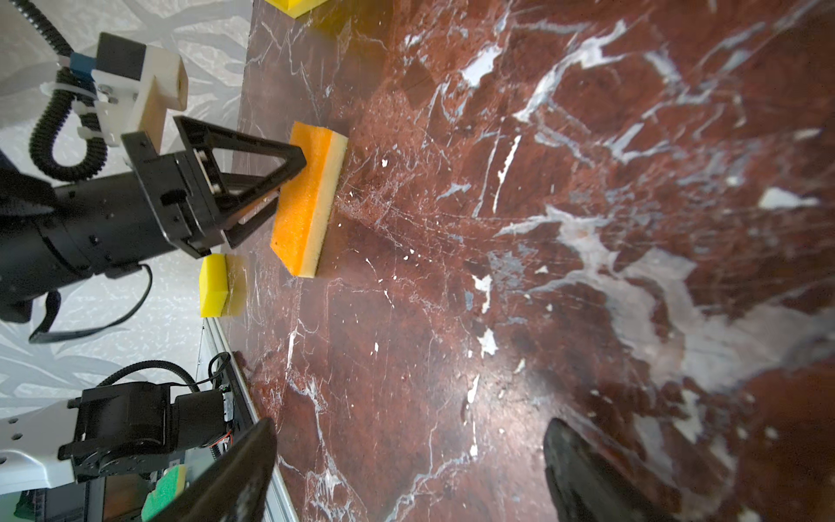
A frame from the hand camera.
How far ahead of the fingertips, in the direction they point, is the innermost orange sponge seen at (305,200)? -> 18.1 cm in the pointing direction.
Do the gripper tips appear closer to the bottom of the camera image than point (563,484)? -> No.
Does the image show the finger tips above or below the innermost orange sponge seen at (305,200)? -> In the image, the finger tips are below the innermost orange sponge seen at (305,200).
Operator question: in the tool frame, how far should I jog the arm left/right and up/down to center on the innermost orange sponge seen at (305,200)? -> The gripper should go 8.2 cm left and 2.1 cm up.
